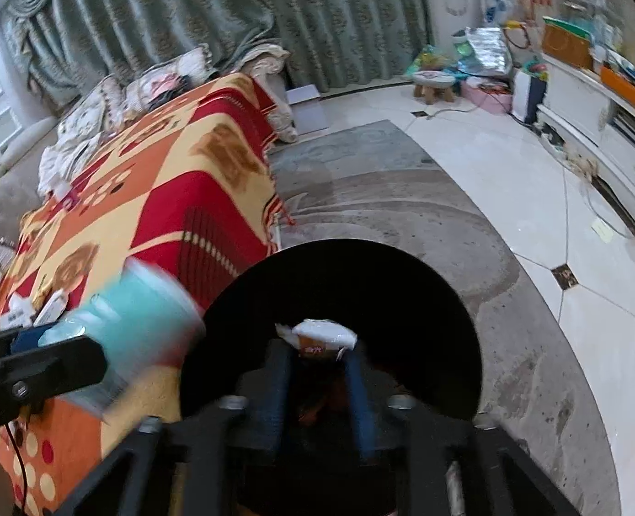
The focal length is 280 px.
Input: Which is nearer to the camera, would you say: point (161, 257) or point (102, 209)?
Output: point (161, 257)
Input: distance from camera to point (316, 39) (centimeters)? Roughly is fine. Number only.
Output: 163
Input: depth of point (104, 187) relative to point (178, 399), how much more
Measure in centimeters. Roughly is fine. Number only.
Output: 31
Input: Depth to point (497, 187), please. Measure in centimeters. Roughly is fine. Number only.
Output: 92
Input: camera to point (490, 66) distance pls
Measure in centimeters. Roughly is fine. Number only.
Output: 121
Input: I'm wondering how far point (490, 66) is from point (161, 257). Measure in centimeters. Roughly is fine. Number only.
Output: 197
